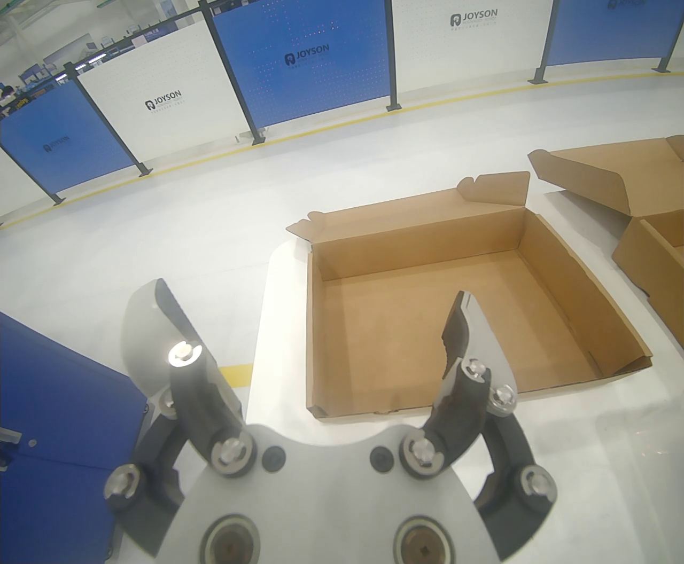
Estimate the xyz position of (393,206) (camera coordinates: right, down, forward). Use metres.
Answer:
(0.140, -0.169, 0.575)

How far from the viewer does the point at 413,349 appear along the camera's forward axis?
0.316 metres

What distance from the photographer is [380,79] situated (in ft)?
8.282

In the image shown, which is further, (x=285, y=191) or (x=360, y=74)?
(x=360, y=74)

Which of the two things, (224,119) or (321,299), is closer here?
(321,299)

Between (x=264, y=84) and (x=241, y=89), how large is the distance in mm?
245

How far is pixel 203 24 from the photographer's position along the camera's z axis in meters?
2.070

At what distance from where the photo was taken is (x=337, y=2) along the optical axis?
2.005 m

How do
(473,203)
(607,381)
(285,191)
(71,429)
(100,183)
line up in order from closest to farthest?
(607,381), (473,203), (71,429), (285,191), (100,183)

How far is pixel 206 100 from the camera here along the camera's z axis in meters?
2.590

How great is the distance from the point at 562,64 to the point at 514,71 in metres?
0.514

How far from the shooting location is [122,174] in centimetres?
318.9

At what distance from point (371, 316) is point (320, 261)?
11.5cm

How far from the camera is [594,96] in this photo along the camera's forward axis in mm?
2100

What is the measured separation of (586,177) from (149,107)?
363.8 centimetres

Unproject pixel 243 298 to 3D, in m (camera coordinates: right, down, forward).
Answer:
(-0.492, 0.094, 1.425)

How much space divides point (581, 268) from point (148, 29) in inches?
138.92

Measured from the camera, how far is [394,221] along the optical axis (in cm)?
42.6

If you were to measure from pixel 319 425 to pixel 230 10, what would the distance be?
3140 millimetres

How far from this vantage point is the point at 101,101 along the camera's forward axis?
247.3 cm

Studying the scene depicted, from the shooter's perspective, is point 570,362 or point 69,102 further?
point 69,102

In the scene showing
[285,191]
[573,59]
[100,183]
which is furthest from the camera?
[100,183]

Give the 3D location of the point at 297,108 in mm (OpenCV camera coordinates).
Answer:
(-372, -1882, 2723)
